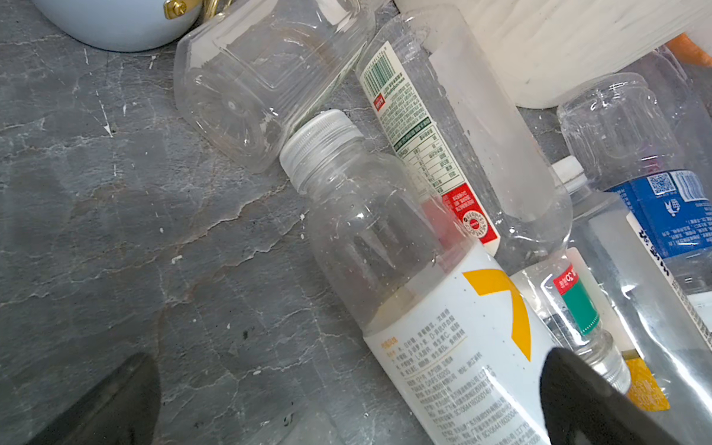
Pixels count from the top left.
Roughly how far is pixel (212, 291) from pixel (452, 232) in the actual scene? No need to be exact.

Between pixel (212, 291) and pixel (452, 232), the distance is 11 cm.

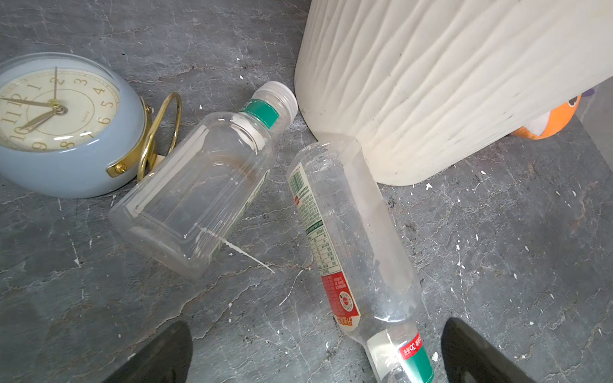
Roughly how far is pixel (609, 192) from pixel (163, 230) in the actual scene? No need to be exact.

Between pixel (609, 192) and pixel (163, 230), the distance is 71 cm.

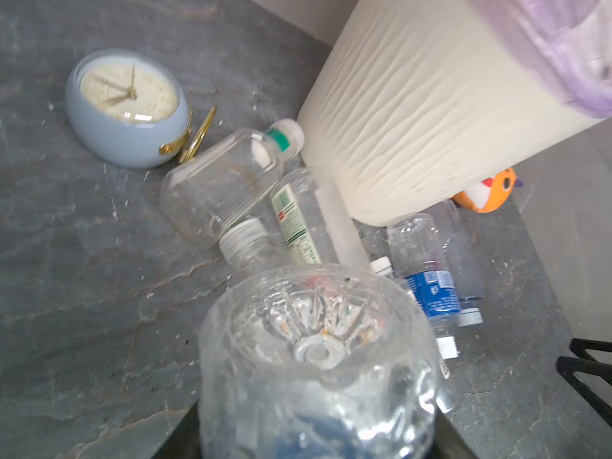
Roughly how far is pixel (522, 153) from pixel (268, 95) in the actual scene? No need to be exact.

Between pixel (522, 153) and pixel (268, 95), the distance is 30 cm.

